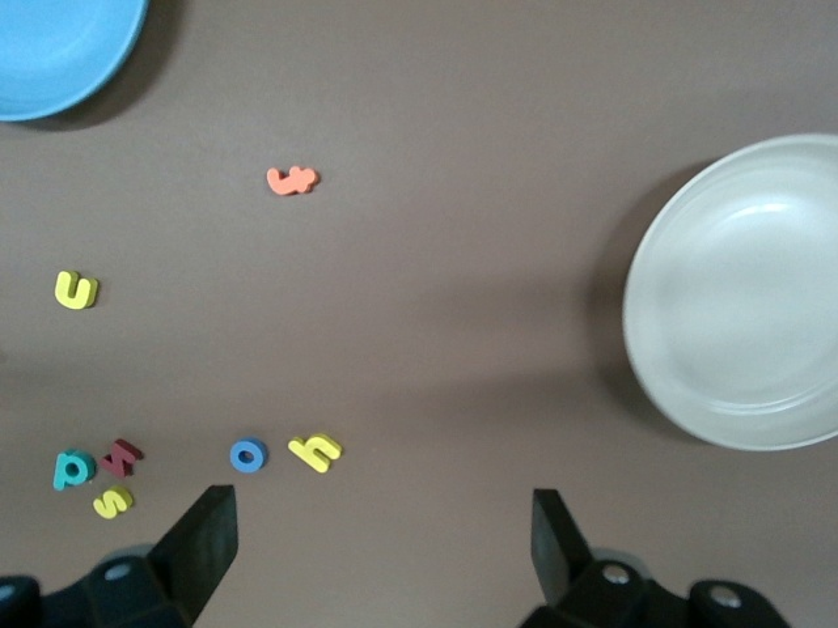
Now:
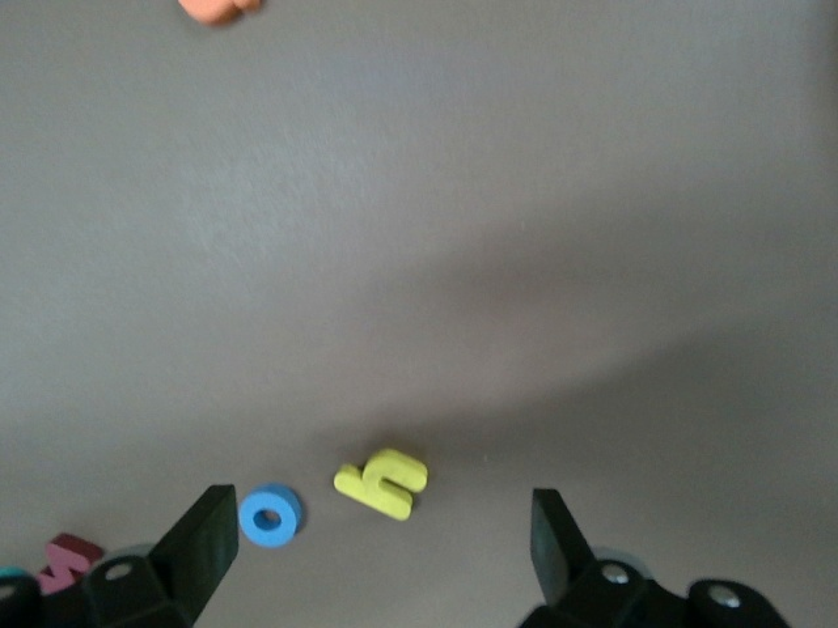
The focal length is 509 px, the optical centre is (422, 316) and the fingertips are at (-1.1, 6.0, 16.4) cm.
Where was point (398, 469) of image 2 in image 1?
[325, 445]
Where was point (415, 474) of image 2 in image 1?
[334, 449]
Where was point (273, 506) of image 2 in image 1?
[250, 450]
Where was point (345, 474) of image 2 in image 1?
[295, 441]
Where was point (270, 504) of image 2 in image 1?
[249, 449]
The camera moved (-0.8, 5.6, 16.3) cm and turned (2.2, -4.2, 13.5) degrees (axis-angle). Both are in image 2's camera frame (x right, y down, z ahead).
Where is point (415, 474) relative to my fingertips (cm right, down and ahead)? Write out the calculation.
Match in image 1: (334, 449)
Lens distortion: small
Without the rotation = (334, 449) rotated by (-2.2, 4.2, -13.5) degrees = (407, 481)
Parallax in x = 407 - 415 = -8 px, too small to triangulate
Depth ≈ 20.1 cm
Right of the camera = (x - centre x) · depth / focal length = (415 - 422) · 20.1 / 509 = -0.3 cm
Down from the camera = (y - centre y) · depth / focal length = (474 - 316) · 20.1 / 509 = 6.2 cm
Offset = (right, down, depth) - fingertips = (-0.3, 6.2, 20.1) - (-1.1, 6.0, 16.4) = (0.8, 0.2, 3.7) cm
If I closed now, would that point be between the fingertips? no
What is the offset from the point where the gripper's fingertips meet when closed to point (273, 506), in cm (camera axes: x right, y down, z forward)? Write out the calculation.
Match in image 1: (250, 450)
Lens distortion: small
Without the rotation = (250, 450) rotated by (-2.2, 4.2, -13.5) degrees = (326, 500)
Parallax in x = 326 - 273 = 53 px
Pixels from centre = 326 - 422 = -96 px
Depth = (focal length · move right - pixels from centre · move ahead) / parallax = (509 · (-0.8) - (-96) · 16.3) / 53 = (-407.2 - (-1564.8)) / 53 = 1157.6 / 53 = 21.8 cm
Right of the camera = (x - centre x) · depth / focal length = (273 - 422) · 21.8 / 509 = -6.4 cm
Down from the camera = (y - centre y) · depth / focal length = (506 - 316) · 21.8 / 509 = 8.1 cm
Offset = (right, down, depth) - fingertips = (-6.4, 8.1, 21.8) - (-1.1, 6.0, 16.4) = (-5.3, 2.1, 5.4) cm
If I closed now, would that point be between the fingertips? no
